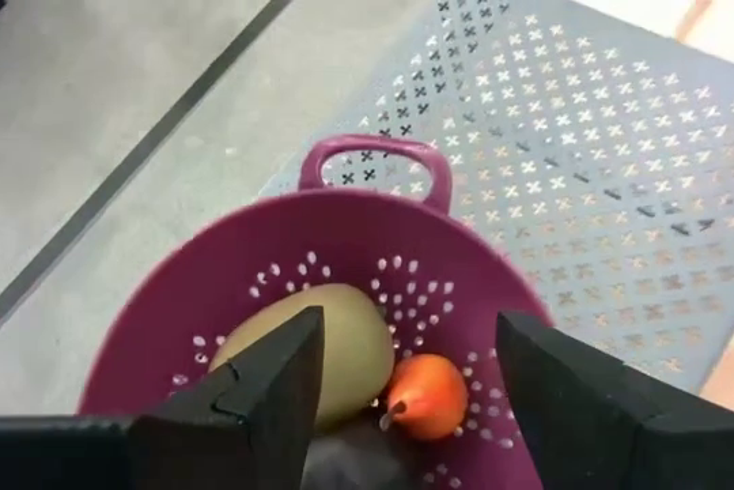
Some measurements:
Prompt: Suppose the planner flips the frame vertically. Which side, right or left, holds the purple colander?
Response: left

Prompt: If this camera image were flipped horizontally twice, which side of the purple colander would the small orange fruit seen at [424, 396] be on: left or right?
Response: right

